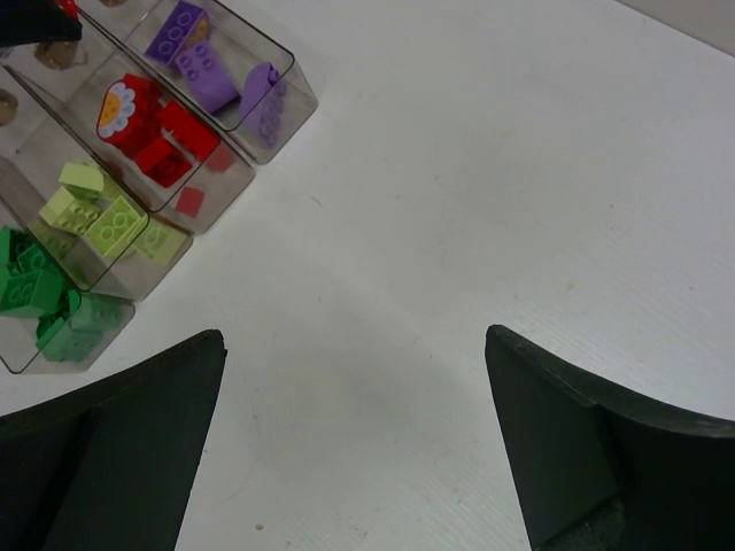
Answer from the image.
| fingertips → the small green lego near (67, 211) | 35.4 cm |
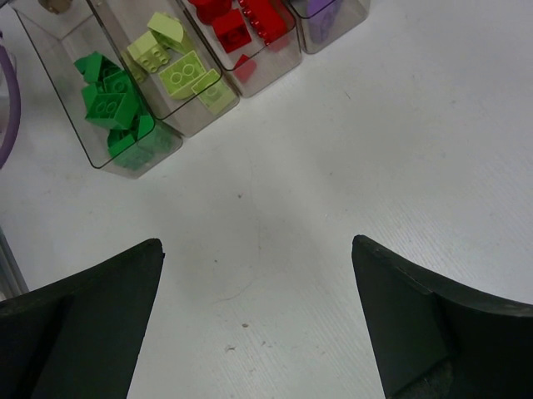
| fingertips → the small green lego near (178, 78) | 27.0 cm |
